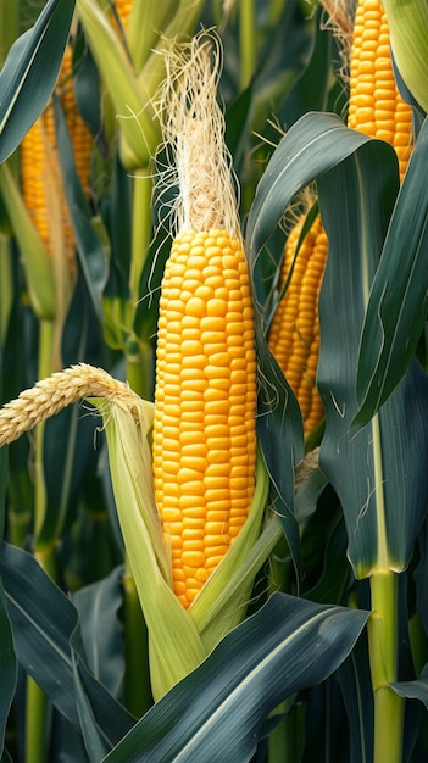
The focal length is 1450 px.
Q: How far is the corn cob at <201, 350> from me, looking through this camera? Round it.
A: 0.73 m
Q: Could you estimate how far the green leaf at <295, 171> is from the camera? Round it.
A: 0.70 m
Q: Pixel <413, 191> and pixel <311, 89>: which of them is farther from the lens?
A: Pixel <311, 89>
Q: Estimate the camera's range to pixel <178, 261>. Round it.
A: 0.74 m
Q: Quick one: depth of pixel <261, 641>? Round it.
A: 0.73 m
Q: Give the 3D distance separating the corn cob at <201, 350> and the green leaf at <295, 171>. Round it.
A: 0.10 m
